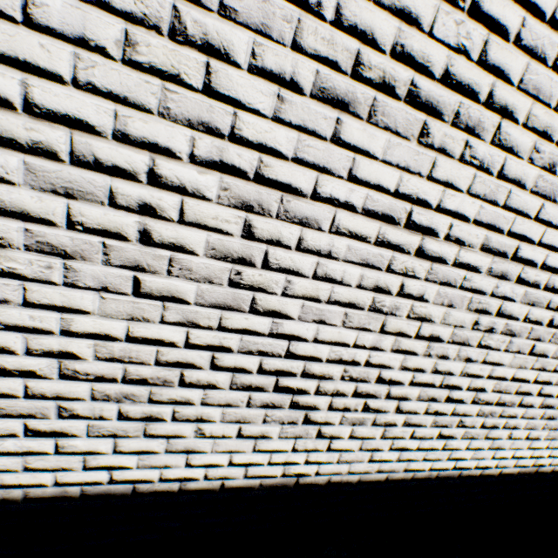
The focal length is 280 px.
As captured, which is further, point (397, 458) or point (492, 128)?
point (397, 458)

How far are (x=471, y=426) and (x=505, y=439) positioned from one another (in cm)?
51

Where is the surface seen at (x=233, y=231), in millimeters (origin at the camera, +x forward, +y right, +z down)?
(1183, -194, -201)

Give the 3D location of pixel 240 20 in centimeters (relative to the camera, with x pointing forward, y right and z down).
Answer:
(93, -13, -86)

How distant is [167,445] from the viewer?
1.54 meters

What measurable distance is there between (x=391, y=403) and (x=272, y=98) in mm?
1862

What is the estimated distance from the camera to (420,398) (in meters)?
1.89

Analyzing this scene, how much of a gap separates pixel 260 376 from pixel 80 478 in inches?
43.1

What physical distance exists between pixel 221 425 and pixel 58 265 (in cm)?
114

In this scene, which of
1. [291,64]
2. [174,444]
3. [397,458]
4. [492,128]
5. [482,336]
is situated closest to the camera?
[291,64]

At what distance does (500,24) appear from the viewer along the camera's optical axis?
1.12 m

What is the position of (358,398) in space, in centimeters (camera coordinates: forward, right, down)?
(175, 50, 75)

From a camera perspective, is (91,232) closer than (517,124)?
Yes

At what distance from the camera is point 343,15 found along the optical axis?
0.99 m

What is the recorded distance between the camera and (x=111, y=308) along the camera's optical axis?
118 centimetres

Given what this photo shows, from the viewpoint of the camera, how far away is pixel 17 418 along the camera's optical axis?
127 centimetres

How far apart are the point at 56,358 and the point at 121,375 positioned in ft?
0.89

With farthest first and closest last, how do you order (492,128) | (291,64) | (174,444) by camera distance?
(174,444), (492,128), (291,64)

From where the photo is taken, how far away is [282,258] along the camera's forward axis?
4.20 ft

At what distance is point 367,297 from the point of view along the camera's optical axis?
147 cm

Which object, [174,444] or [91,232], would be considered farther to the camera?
[174,444]

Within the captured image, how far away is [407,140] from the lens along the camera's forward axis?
1209 millimetres

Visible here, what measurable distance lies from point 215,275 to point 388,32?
1153mm
